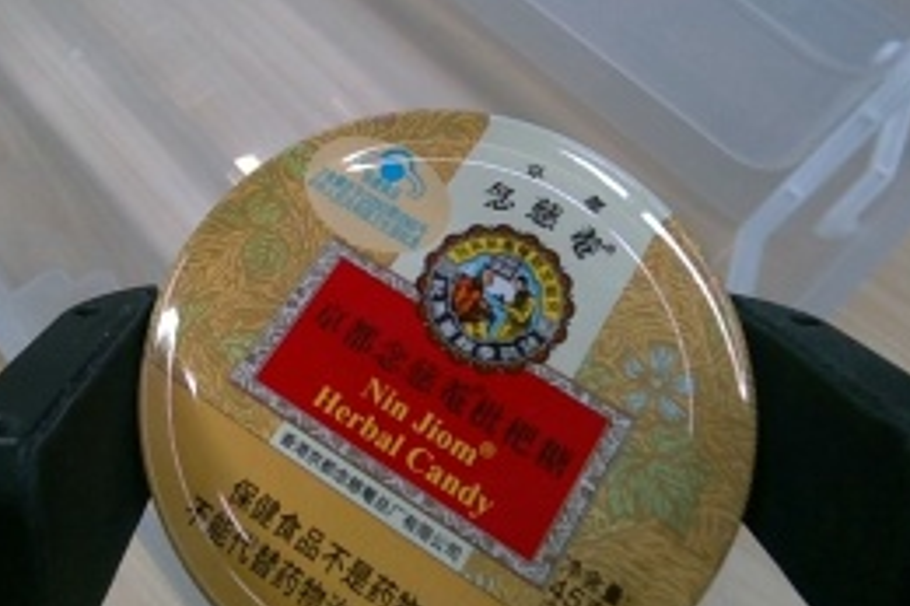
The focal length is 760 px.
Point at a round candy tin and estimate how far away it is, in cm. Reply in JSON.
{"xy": [446, 390], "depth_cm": 7.9}
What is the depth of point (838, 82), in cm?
30.5
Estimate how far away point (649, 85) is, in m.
0.299
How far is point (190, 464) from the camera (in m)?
0.078
